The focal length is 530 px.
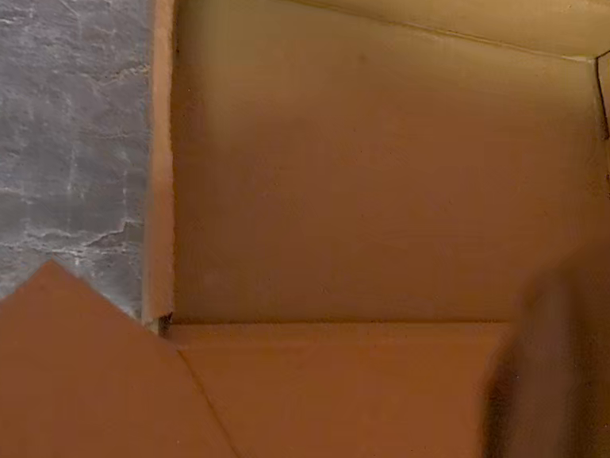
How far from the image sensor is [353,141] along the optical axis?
0.894 feet

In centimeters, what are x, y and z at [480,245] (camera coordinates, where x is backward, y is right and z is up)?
(-28.8, 9.4, -0.9)

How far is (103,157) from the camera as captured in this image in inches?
9.09

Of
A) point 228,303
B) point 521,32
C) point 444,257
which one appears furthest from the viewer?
point 521,32

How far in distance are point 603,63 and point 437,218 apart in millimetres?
155

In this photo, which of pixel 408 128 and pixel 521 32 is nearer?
pixel 408 128

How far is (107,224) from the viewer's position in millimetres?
226

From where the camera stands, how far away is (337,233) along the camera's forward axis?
260mm

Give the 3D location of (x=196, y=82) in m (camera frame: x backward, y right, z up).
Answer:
(-0.249, -0.050, 0.062)

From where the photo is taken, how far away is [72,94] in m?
0.231

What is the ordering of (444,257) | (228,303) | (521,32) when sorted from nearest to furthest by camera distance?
1. (228,303)
2. (444,257)
3. (521,32)

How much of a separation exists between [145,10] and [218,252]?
110mm

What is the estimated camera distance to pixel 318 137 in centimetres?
26.7

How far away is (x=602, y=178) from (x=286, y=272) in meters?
0.211

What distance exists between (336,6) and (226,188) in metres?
0.109

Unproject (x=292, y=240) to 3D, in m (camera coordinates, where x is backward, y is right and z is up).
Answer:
(-0.251, -0.006, -0.005)

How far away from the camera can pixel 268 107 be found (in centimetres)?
26.0

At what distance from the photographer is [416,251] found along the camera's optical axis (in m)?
0.274

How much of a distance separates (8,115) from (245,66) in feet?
0.345

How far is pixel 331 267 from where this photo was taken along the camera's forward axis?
10.07 inches

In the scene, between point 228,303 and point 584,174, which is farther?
point 584,174

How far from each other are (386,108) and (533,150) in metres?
0.096
